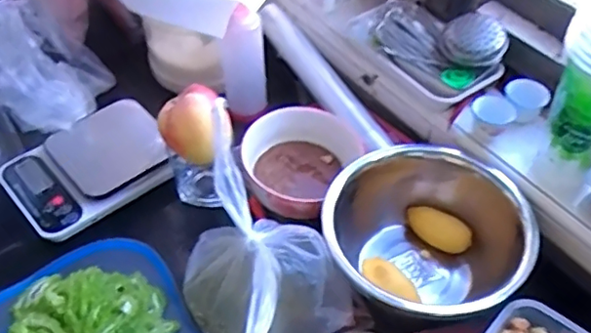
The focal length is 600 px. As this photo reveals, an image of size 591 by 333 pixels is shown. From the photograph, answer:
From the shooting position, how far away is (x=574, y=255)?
1.833ft

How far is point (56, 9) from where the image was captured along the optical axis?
2.798 feet

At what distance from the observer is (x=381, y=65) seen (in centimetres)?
69.8

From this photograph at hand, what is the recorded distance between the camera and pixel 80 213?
2.166 ft

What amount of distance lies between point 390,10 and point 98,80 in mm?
397

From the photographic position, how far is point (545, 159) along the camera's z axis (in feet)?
1.89

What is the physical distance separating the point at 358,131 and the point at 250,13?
17.7cm

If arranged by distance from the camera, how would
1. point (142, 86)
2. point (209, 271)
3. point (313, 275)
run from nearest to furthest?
point (313, 275) → point (209, 271) → point (142, 86)

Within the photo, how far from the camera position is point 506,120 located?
23.61 inches

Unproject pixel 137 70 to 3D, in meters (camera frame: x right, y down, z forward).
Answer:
(-0.246, -0.147, 0.946)

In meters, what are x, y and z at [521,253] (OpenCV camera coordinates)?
(0.202, 0.078, 0.531)

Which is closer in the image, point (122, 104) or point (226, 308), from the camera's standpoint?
point (226, 308)

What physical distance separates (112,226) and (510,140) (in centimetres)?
45.5

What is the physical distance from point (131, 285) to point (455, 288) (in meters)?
0.33

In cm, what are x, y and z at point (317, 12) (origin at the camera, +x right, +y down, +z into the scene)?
(2.8, -19.3, 77.1)

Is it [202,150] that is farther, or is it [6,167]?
[6,167]

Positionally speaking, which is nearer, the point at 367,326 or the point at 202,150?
the point at 367,326

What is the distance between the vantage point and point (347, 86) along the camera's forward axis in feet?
2.45

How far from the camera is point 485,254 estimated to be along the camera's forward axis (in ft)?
1.99

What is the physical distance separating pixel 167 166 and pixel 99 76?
21.5 centimetres

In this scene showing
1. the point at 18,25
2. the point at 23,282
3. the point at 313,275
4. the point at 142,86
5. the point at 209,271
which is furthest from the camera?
the point at 142,86

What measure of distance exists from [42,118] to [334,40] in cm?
36.6

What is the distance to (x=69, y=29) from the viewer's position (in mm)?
882
